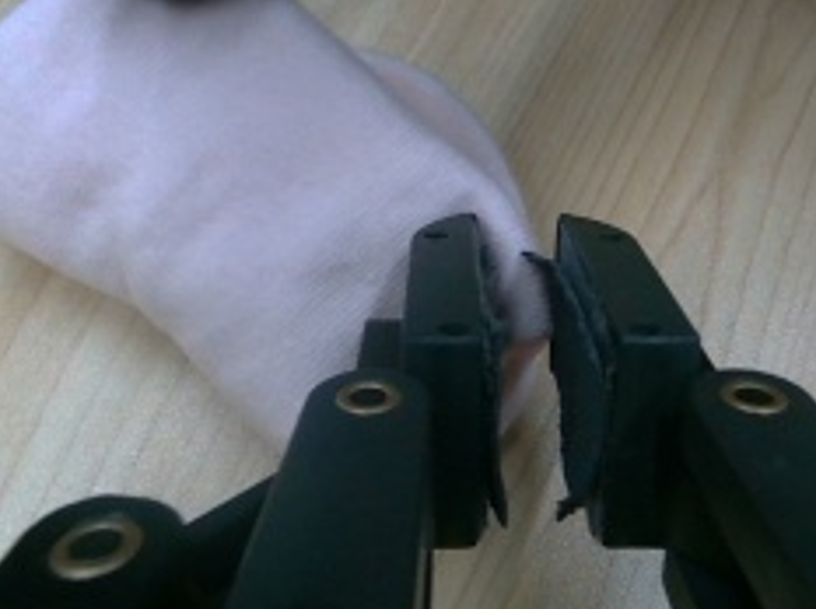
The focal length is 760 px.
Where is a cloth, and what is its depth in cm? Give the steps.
Position in the image: (218, 162)
Opposite edges: (164, 328), (359, 54)
Size in the image = sqrt((359 - 164)^2 + (328 - 54)^2) = 336 px
Actual size: about 4.6 cm
Depth = focal length * actual size / size in the image = 760 * 4.6 / 336 = 10.4 cm
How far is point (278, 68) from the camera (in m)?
0.095
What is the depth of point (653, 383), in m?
0.071
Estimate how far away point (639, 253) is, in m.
0.087
